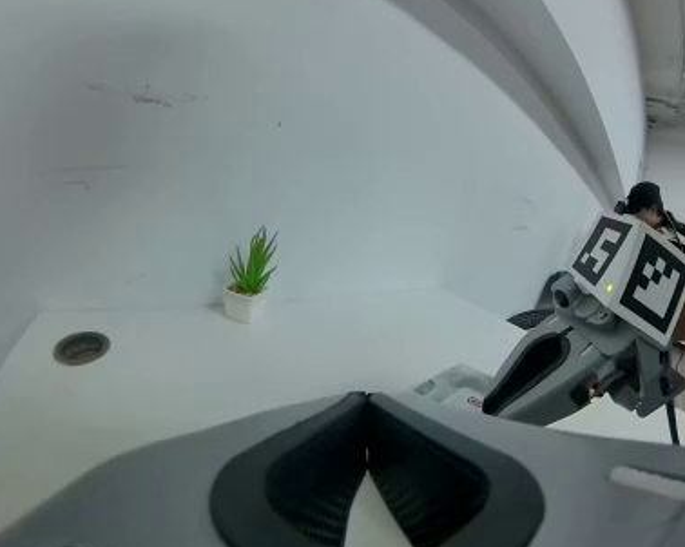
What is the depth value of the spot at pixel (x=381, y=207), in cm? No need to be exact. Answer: about 52 centimetres
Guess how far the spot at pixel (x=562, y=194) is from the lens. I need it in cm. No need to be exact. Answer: about 105 centimetres
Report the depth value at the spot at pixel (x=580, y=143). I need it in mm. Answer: about 1037 millimetres
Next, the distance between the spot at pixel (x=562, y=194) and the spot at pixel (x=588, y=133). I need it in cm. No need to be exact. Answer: about 33 centimetres
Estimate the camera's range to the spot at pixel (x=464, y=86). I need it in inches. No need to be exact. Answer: about 21 inches
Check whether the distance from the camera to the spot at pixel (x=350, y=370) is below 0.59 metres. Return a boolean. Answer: true
